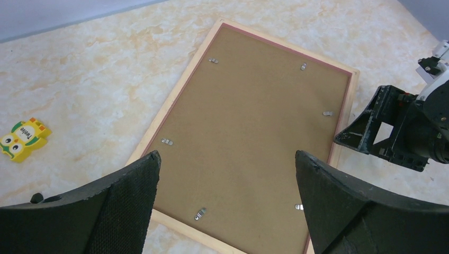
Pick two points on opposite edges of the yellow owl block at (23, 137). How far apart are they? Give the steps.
Actual size ≈ 5.3 cm
Edges: (13, 127), (34, 149)
Size in pixels = sqrt((34 - 13)^2 + (149 - 127)^2) = 30 px
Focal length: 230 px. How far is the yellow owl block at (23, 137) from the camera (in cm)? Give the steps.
Distance = focal length * actual size / size in pixels = 230 * 5.3 / 30 = 40.6 cm
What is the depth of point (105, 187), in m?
0.087
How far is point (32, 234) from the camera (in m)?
0.053
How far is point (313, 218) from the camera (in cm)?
11.8
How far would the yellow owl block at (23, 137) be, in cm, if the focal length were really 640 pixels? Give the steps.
Distance = focal length * actual size / size in pixels = 640 * 5.3 / 30 = 113.1 cm
